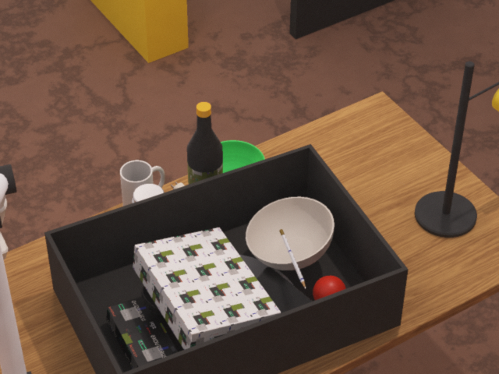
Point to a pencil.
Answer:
(292, 257)

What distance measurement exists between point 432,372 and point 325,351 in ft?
2.81

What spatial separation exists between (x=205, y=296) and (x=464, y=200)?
0.71 meters

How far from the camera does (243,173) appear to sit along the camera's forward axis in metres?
2.66

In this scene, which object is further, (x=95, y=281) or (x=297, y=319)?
(x=95, y=281)

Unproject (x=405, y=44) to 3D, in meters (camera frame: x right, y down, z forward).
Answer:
(0.524, -0.482, 4.282)

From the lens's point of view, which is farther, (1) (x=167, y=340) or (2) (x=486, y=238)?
(2) (x=486, y=238)

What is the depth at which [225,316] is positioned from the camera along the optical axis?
2.38m

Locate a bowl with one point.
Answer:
[299, 231]

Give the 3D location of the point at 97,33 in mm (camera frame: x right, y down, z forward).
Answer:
(-515, -520, 4313)

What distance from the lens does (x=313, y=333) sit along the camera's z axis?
2451mm

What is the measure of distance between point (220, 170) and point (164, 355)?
44.4 cm

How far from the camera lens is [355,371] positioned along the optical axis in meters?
3.29

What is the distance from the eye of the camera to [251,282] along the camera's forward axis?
247.3cm

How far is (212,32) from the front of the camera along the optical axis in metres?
4.32

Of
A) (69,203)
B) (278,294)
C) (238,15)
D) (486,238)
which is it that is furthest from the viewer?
(238,15)

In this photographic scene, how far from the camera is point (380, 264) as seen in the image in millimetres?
2549

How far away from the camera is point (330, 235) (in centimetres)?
256.6

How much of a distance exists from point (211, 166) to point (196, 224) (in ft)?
0.43
